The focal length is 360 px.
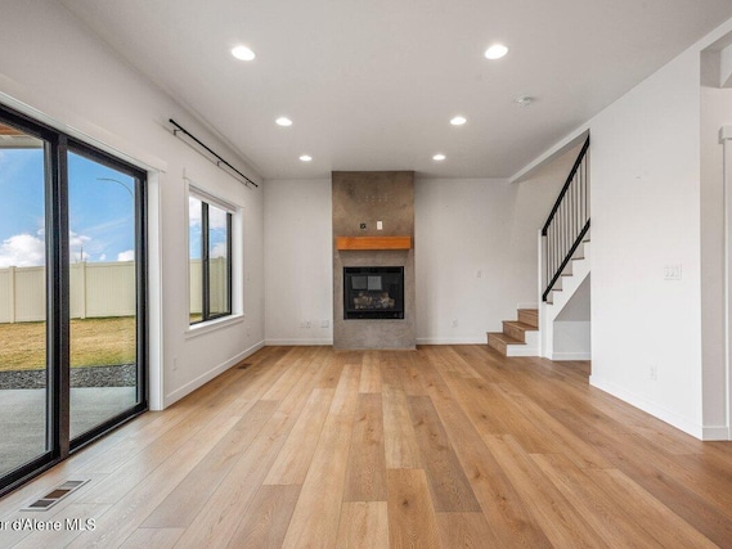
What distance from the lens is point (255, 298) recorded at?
19.3ft

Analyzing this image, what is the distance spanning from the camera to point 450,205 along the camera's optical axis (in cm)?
622

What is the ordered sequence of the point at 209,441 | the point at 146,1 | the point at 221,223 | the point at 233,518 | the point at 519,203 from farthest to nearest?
the point at 519,203
the point at 221,223
the point at 209,441
the point at 146,1
the point at 233,518

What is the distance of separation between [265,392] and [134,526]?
1970 mm

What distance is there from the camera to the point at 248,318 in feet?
18.2

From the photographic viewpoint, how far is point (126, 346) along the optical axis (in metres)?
3.06

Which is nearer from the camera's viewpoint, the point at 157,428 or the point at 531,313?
the point at 157,428

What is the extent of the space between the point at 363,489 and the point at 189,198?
11.3 feet

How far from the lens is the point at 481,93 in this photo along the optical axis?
320cm

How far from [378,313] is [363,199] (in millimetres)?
1826

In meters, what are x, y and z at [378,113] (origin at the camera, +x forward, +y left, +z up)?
(3.62, -0.14, 1.63)

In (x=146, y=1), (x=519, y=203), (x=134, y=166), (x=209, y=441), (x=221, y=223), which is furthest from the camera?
(x=519, y=203)

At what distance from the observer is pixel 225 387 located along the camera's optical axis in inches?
152

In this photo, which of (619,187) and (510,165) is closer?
(619,187)

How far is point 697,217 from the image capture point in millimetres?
2503

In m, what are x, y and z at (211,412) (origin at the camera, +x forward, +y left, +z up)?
(3.13, 1.33, -1.19)

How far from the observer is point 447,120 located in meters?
3.80

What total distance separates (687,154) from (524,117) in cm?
156

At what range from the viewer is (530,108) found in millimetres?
3521

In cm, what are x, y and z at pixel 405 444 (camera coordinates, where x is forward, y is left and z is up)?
(245, -28, -117)

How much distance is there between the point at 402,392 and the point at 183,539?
7.61 feet

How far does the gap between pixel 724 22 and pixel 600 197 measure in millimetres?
1647

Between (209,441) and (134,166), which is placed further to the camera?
(134,166)
